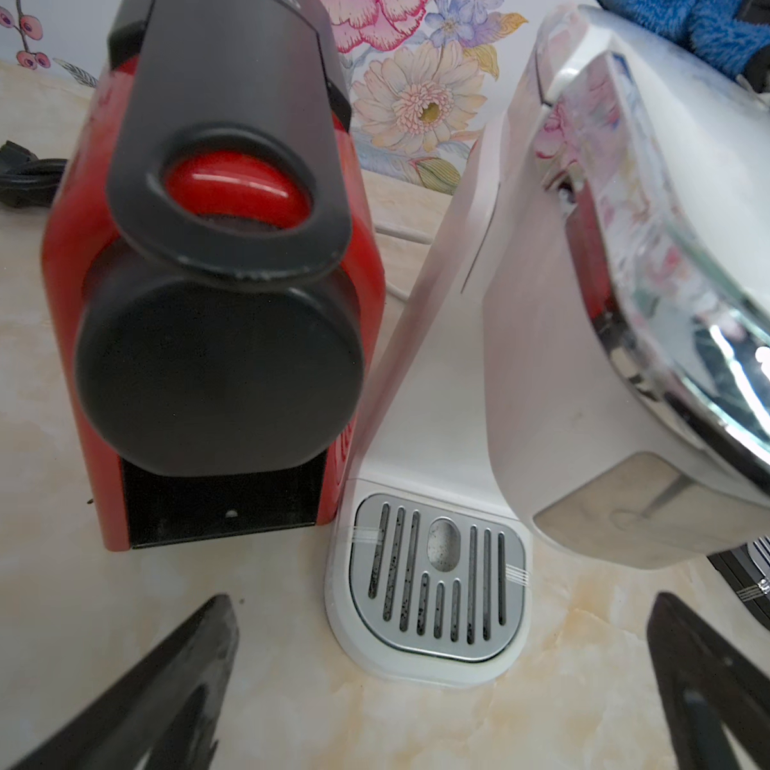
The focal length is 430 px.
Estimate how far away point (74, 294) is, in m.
0.096
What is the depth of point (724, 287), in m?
0.067
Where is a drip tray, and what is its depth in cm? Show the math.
Location: (436, 565)
Opposite edges: (349, 561), (523, 604)
Size in pixels = sqrt((523 - 349)**2 + (604 - 561)**2) = 179 px
Physical size ~ 9.9 cm
Distance from the camera = focal length * physical size / size in pixels = 430 * 9.9 / 179 = 23.8 cm
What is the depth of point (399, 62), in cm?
43.3
